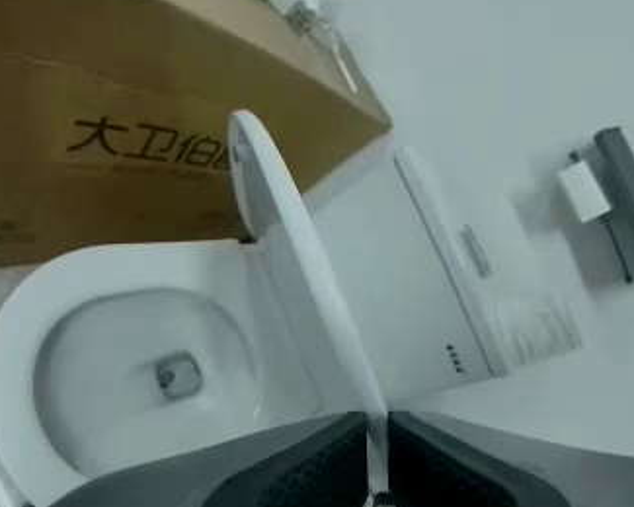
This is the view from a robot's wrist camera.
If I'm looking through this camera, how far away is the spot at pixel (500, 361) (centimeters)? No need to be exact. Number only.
32
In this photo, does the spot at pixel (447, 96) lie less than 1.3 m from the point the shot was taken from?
yes
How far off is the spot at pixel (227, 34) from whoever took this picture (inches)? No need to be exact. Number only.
13
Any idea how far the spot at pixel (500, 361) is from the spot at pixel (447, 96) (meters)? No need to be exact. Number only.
0.58
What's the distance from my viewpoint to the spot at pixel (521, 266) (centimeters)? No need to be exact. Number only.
52
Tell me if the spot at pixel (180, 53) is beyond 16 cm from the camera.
yes
